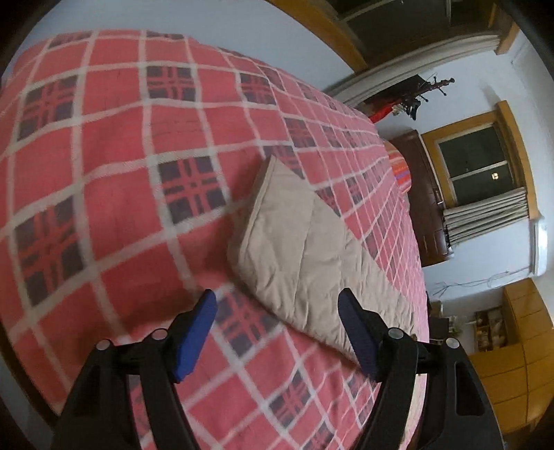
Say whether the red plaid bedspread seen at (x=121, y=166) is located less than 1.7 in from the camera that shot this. no
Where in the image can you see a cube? no cube in view
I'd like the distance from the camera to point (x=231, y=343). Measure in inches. 4.6
